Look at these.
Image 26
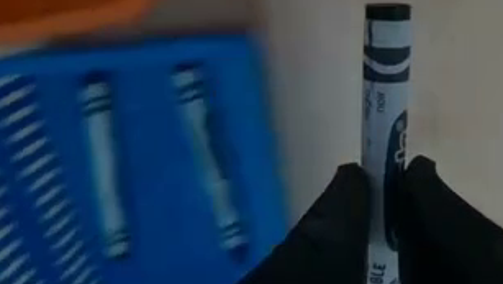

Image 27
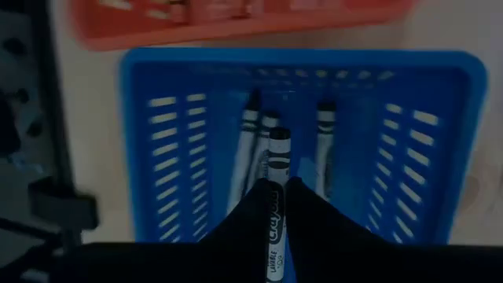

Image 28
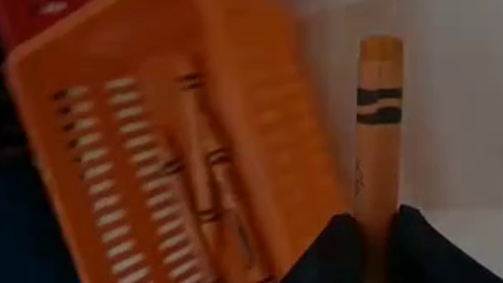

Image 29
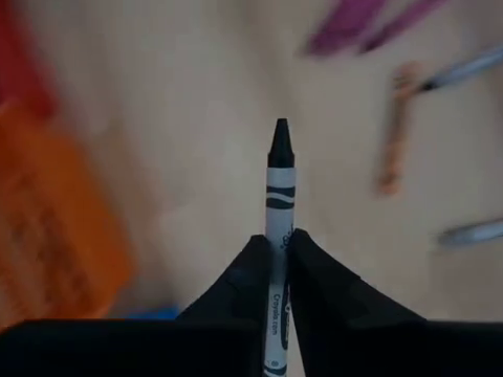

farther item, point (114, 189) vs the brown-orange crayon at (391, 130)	point (114, 189)
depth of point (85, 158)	27 centimeters
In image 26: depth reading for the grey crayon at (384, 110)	9 centimeters
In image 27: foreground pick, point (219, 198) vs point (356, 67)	point (356, 67)
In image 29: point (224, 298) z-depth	7 centimeters
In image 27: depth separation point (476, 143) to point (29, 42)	4 centimeters
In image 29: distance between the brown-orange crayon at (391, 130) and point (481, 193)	7 centimeters
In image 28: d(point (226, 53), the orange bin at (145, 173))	11 centimeters
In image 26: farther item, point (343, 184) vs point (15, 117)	point (15, 117)
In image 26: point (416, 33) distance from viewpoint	17 centimeters
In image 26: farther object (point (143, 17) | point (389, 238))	point (143, 17)
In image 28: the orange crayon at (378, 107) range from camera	10 centimeters
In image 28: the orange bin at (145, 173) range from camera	26 centimeters
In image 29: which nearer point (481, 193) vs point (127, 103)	point (481, 193)
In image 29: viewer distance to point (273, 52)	24 centimeters
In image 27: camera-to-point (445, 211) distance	8 centimeters
